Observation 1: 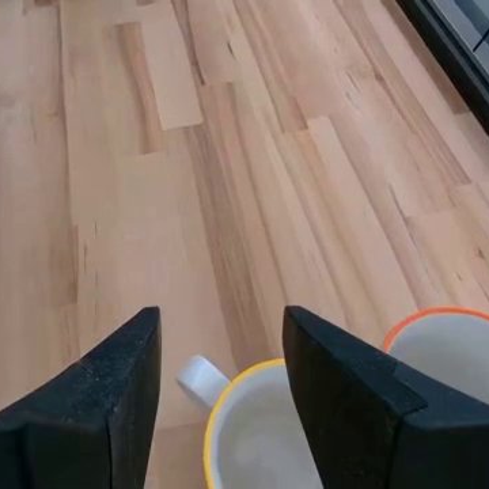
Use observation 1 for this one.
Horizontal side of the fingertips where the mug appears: right
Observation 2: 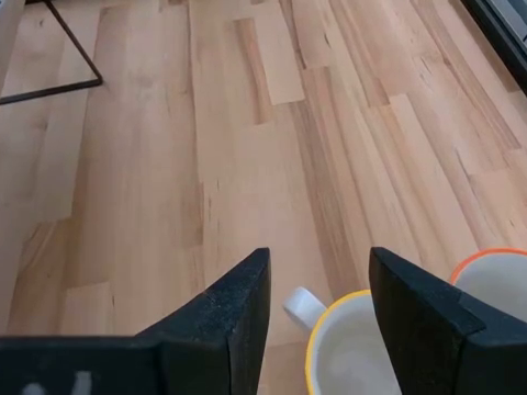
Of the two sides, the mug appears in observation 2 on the right.
